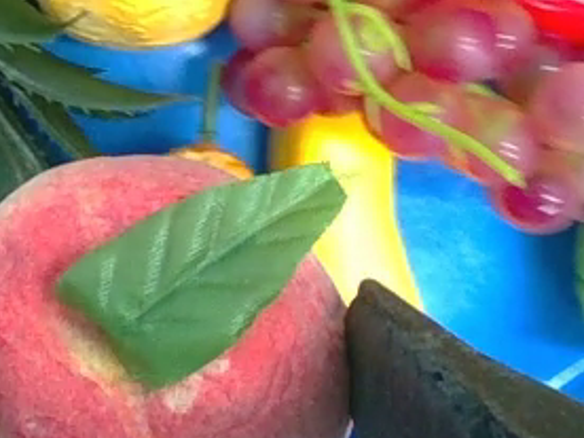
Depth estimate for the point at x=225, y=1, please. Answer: 20.7 centimeters
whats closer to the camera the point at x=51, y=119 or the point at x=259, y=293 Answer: the point at x=259, y=293
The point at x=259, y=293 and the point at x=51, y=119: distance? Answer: 11.5 centimeters
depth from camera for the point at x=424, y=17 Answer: 18.7 centimeters
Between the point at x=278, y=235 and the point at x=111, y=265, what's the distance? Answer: 2.4 centimeters
